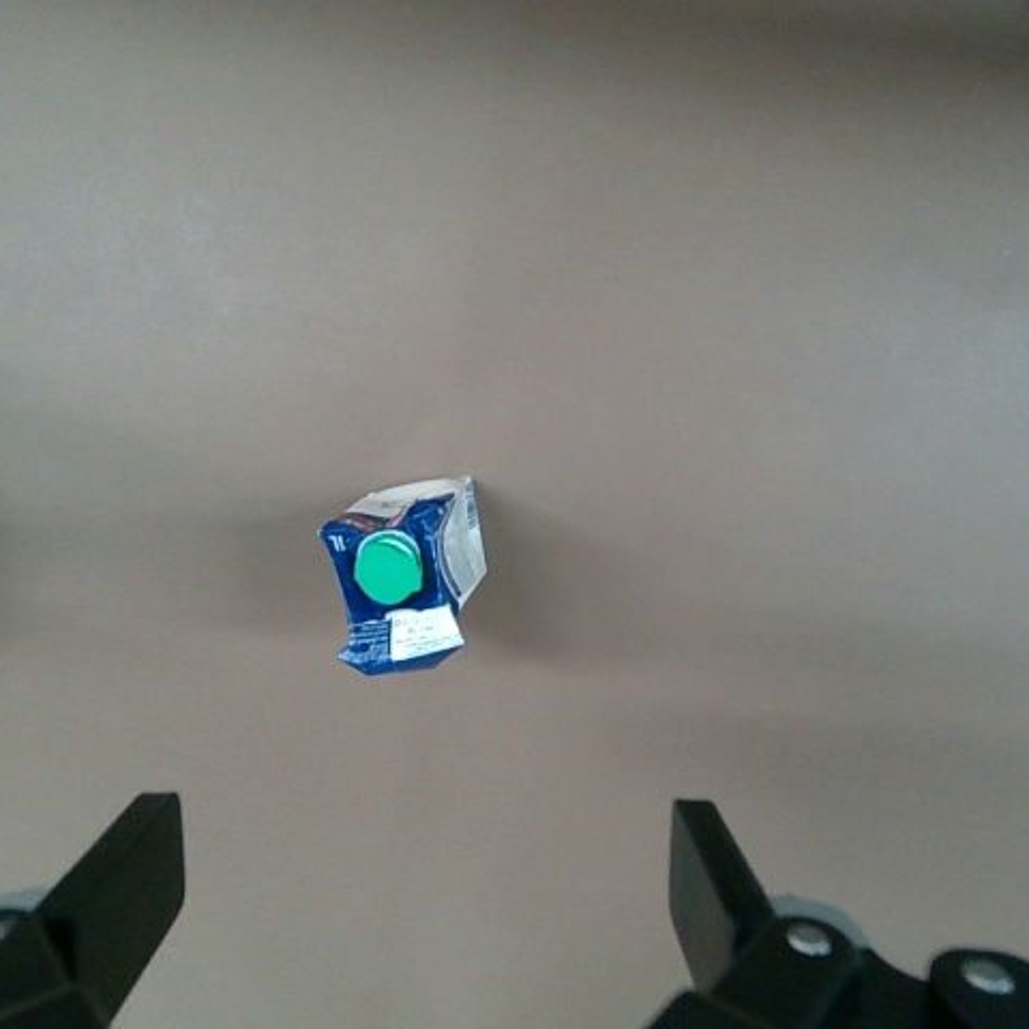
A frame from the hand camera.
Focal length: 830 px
(1) What width must the gripper clear to close on the green cap (inches)? Digits only.
Solution: 1.3
